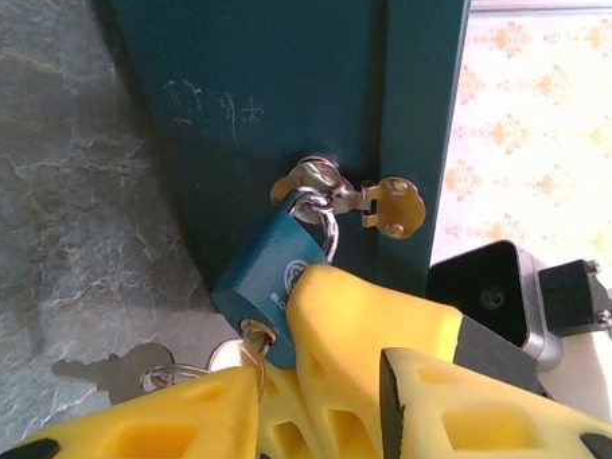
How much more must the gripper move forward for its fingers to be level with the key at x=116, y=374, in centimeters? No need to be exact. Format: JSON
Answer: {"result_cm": 3}
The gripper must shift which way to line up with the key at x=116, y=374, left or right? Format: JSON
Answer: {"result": "left"}
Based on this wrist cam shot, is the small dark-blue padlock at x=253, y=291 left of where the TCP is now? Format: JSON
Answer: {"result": true}
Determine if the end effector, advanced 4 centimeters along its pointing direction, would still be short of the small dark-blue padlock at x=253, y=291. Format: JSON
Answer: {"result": false}
